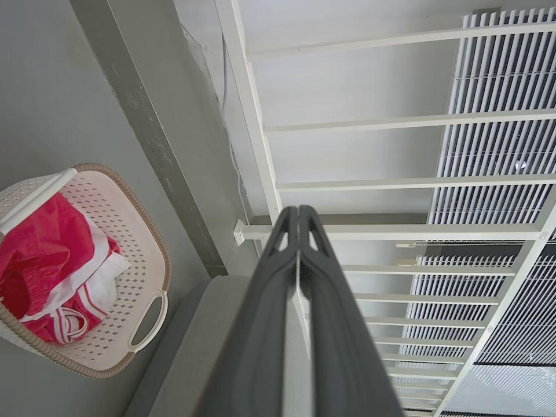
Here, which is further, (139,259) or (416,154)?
(416,154)

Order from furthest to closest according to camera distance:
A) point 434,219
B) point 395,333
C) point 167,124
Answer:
point 395,333 > point 434,219 > point 167,124

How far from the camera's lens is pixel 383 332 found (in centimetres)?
136.4

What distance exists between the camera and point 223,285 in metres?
0.76

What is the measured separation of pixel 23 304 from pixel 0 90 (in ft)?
1.00

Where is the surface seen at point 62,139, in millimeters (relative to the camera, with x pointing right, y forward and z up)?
(-375, 487, 120)

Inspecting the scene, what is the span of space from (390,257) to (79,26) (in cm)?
124.0

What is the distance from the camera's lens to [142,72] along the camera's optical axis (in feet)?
1.89

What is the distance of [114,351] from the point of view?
0.45 m

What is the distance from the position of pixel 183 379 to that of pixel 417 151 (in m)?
0.97

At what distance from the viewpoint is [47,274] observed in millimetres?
387

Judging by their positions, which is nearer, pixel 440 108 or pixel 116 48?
pixel 116 48

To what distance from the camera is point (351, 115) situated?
943mm

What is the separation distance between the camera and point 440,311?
3.845 ft

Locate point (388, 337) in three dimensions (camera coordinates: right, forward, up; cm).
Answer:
(53.7, 136.2, -62.7)

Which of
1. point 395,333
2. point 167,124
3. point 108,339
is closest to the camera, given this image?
point 108,339

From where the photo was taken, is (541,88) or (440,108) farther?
(440,108)

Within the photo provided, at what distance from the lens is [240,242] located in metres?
1.06

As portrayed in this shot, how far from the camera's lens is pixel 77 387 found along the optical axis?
49.9 cm

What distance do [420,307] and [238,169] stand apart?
0.95 m

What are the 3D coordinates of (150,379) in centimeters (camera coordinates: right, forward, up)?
(-27.3, 61.0, -36.6)

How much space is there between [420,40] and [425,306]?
40.52 inches

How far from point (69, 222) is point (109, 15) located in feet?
1.25
